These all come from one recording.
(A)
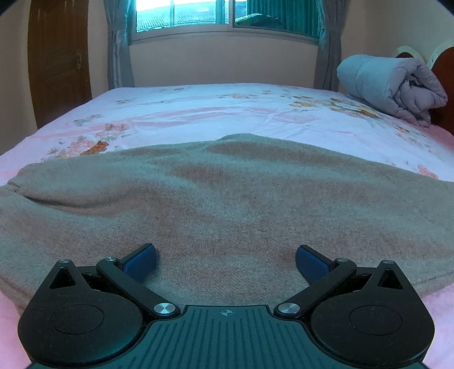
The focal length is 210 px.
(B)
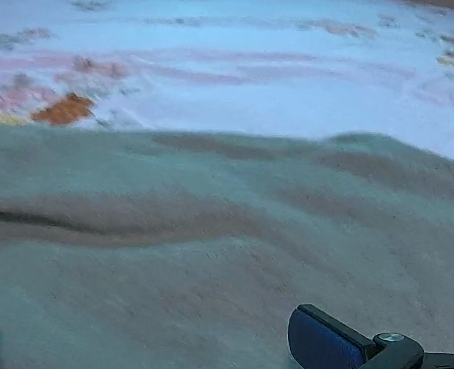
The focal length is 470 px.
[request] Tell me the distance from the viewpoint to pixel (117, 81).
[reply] around 0.47m
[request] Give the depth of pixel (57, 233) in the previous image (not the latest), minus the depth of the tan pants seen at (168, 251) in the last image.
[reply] -0.09m
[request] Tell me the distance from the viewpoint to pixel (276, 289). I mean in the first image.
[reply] around 0.11m
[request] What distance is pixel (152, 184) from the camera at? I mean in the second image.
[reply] around 0.25m
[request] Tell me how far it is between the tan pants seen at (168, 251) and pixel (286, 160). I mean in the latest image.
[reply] around 0.10m
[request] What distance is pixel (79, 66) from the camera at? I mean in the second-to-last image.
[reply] around 1.21m
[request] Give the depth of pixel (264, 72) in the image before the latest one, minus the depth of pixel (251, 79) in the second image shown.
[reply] 0.97m
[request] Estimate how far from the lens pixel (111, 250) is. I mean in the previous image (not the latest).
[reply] around 0.13m
